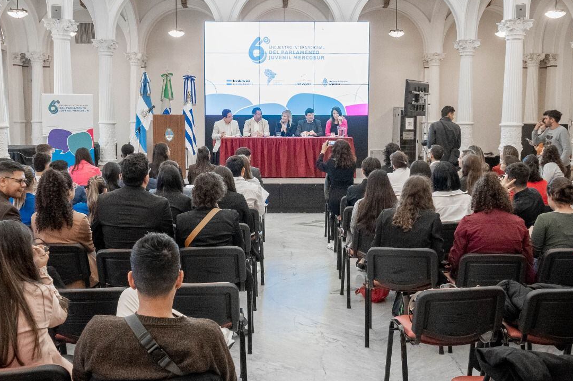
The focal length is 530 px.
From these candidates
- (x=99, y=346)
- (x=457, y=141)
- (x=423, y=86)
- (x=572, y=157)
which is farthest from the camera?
(x=423, y=86)

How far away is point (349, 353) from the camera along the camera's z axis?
12.0ft

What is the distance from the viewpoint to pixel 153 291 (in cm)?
169

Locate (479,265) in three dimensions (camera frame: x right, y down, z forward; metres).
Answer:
(1.16, 0.45, 3.24)

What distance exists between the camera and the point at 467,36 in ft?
39.6

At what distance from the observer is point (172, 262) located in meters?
1.72

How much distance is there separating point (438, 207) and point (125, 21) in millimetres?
13263

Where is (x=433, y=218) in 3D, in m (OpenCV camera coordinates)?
(1.00, 0.19, 3.64)

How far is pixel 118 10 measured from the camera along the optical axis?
1183 centimetres

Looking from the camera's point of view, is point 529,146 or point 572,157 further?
point 529,146

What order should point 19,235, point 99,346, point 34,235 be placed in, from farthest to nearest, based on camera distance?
1. point 34,235
2. point 19,235
3. point 99,346

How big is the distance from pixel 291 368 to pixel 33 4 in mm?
15517

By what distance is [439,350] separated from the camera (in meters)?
3.70

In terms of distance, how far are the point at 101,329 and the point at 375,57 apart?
606 inches

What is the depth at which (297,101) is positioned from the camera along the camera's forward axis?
39.9 feet

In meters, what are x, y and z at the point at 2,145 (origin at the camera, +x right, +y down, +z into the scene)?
(-4.00, -0.63, 7.34)

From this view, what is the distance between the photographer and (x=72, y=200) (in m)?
4.32

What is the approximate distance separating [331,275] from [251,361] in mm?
2084

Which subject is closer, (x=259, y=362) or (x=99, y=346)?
(x=99, y=346)

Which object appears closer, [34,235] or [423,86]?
[34,235]

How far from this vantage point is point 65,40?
9.93 meters

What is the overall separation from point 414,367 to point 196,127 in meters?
13.3

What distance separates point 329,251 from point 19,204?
12.0 ft
